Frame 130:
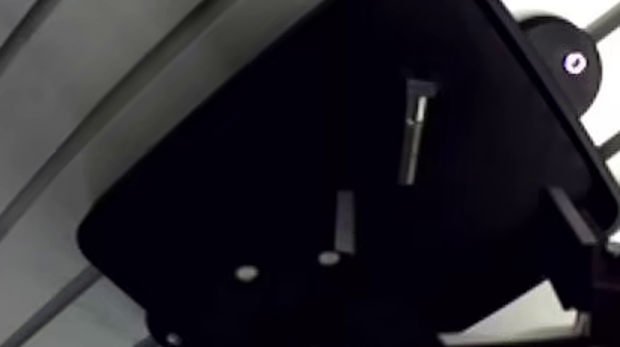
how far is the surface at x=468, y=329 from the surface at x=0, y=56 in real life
Approximately 25.0 cm.
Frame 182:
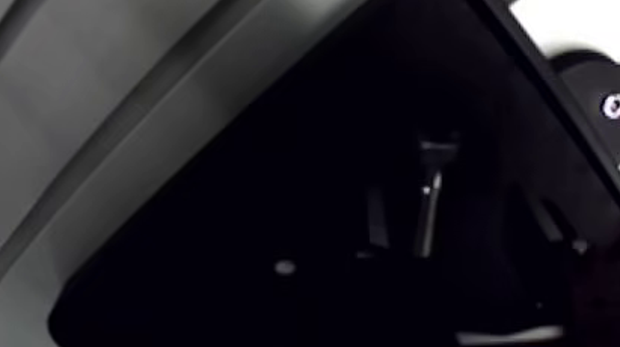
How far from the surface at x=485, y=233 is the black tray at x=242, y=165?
Approximately 8.5 cm.
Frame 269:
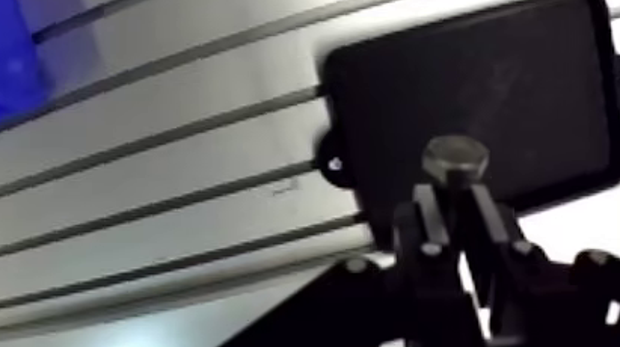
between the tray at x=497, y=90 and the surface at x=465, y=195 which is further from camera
The tray at x=497, y=90.
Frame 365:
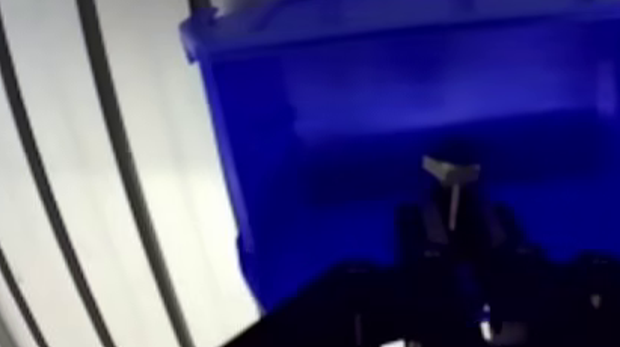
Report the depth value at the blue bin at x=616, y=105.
Approximately 21.4 cm.
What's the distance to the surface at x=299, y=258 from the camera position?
Approximately 22.0 cm.
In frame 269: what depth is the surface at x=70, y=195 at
Approximately 42.4 cm.
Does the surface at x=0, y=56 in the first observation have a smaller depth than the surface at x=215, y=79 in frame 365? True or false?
False.
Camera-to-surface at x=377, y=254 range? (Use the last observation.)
Approximately 21.4 cm.
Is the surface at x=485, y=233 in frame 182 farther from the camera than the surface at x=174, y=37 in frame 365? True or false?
False.
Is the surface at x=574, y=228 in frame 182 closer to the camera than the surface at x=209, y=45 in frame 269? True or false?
True.
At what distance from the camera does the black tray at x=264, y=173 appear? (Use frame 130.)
Approximately 23.1 cm.
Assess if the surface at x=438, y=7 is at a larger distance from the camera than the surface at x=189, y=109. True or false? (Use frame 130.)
False.
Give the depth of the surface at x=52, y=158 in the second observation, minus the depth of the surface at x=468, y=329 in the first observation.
-7.6 cm.
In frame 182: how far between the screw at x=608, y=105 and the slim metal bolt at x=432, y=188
Approximately 6.4 cm.
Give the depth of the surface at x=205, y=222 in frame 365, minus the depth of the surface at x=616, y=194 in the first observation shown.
4.5 cm.
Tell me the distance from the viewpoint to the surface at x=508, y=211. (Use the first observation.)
Approximately 23.4 cm.
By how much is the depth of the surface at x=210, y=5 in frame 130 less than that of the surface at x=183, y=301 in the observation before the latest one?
23.6 cm.
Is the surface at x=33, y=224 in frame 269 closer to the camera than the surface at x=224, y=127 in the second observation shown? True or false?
False.
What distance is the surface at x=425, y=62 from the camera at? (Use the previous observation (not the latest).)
Approximately 37.3 cm.
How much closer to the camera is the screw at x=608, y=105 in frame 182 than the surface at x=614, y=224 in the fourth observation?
3.6 cm.
